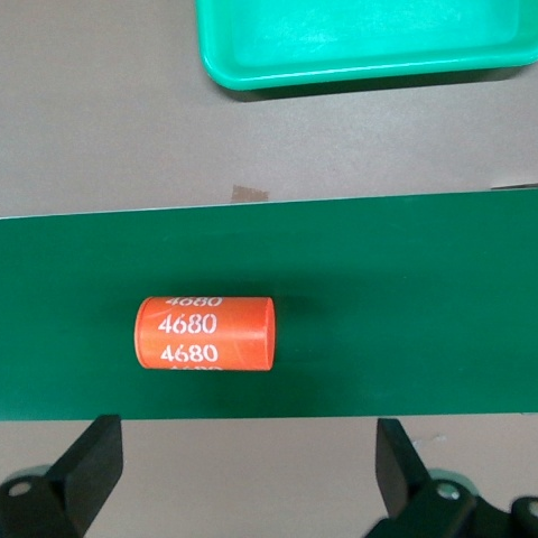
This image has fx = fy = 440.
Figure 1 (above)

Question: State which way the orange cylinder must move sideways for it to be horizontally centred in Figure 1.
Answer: right

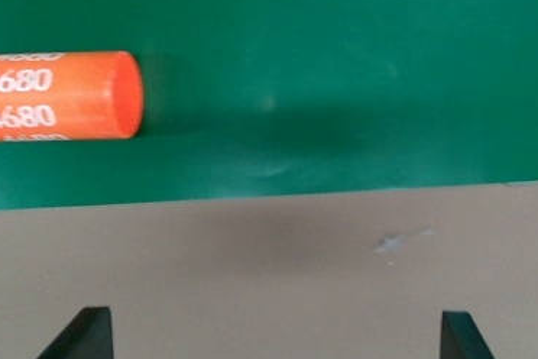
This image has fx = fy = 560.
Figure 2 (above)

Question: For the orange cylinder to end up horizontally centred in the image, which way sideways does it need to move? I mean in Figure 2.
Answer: right

